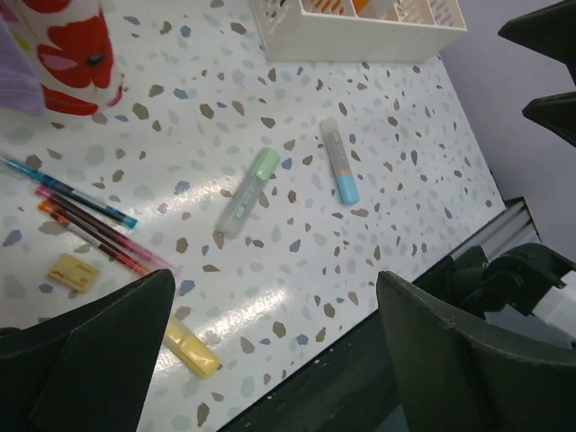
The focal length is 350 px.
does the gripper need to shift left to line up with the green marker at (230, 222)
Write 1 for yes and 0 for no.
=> 1
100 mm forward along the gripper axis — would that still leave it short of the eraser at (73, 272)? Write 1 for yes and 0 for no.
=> 0
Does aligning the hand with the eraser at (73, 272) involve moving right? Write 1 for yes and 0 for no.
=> 0
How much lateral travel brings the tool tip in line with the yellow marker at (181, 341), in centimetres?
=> left by 9.5
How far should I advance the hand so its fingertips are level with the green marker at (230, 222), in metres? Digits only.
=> 0.165
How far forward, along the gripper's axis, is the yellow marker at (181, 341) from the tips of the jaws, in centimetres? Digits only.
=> 5.0
